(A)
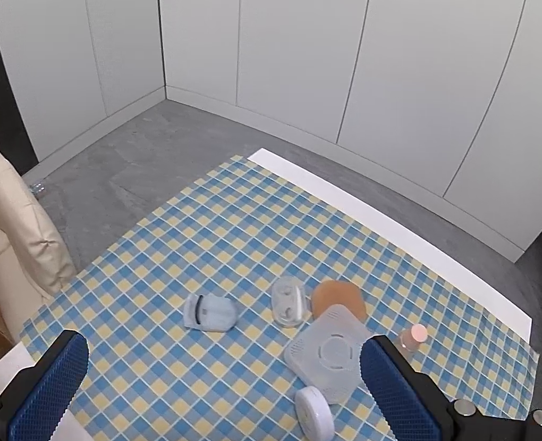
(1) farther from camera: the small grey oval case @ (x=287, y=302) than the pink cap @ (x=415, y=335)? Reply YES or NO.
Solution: YES
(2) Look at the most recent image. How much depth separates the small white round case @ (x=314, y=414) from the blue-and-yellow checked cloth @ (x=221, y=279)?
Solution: 139 mm
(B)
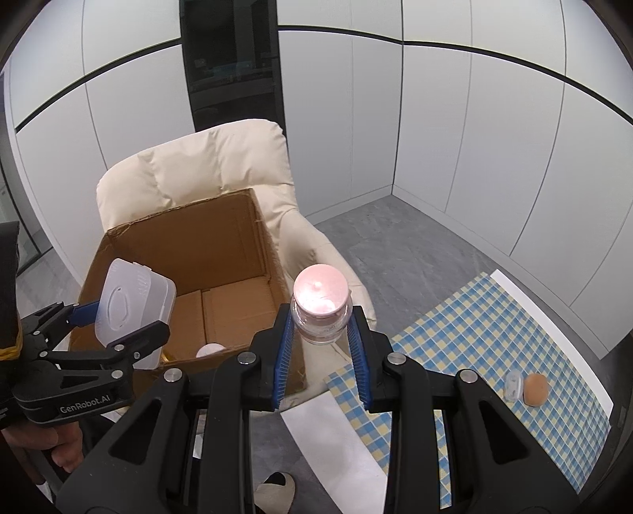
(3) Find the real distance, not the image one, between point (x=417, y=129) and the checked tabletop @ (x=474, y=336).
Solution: 1235 mm
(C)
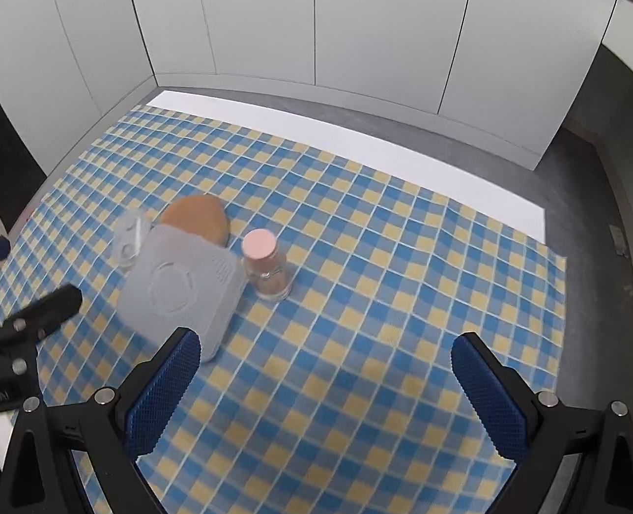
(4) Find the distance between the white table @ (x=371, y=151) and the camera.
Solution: 292 mm
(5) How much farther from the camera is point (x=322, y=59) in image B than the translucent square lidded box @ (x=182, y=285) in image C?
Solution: 644 mm
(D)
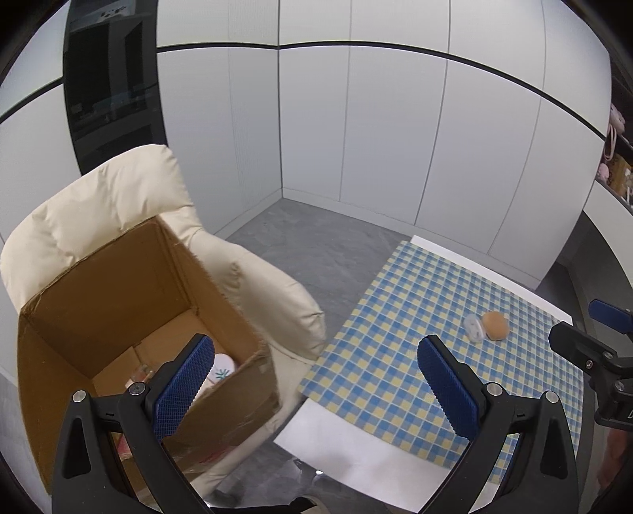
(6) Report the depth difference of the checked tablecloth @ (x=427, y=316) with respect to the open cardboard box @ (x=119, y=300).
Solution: 102 mm
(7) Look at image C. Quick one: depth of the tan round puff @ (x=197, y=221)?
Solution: 232 mm
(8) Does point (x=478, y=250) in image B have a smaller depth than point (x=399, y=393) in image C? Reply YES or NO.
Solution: NO
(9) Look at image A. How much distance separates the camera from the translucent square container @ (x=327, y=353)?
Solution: 295 mm
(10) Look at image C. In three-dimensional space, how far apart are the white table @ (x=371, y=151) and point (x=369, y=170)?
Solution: 28 mm
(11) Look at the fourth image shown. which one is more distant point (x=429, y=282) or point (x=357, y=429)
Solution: point (x=429, y=282)
